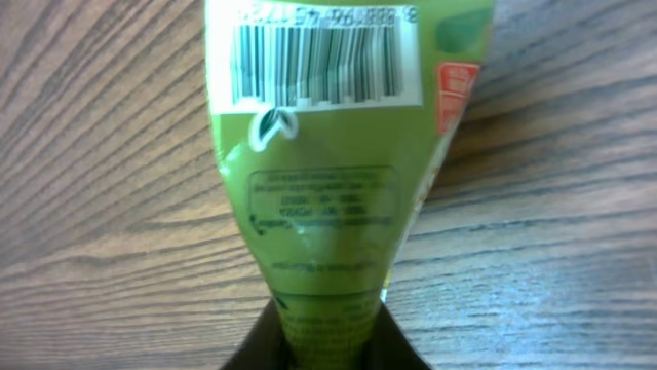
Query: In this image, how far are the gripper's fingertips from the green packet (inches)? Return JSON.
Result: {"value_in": 2.5}
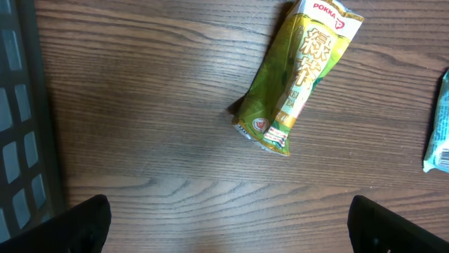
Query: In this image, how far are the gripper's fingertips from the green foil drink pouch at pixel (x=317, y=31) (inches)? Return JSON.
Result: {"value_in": 5.8}
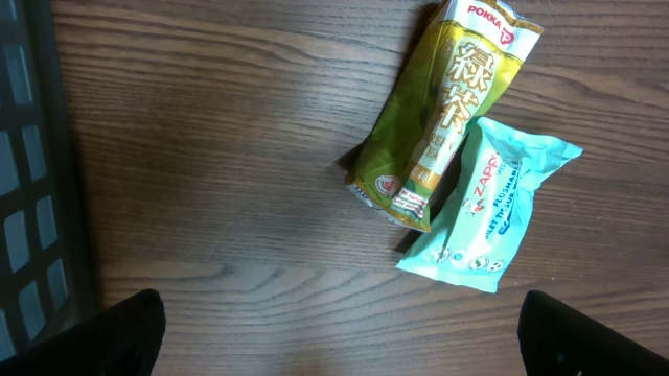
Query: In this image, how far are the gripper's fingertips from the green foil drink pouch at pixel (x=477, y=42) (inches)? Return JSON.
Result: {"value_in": 6.0}
